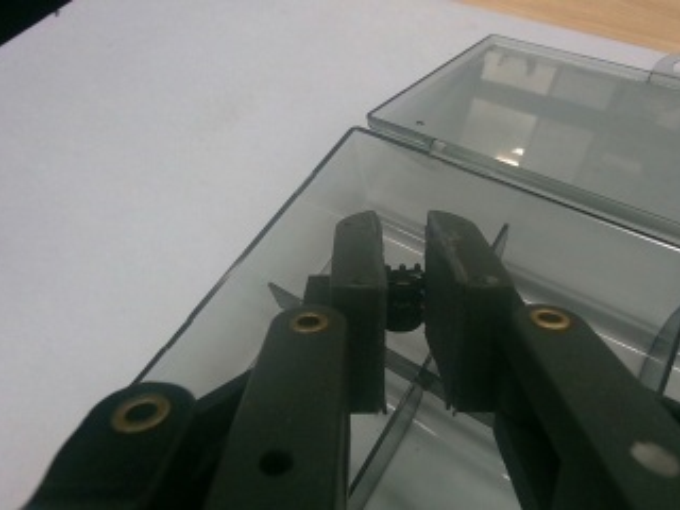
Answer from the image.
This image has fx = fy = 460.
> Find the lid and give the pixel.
(610, 137)
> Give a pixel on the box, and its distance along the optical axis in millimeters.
(270, 241), 149 mm
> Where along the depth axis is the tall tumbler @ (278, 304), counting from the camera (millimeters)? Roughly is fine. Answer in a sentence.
No tall tumbler in view, so I can't say.
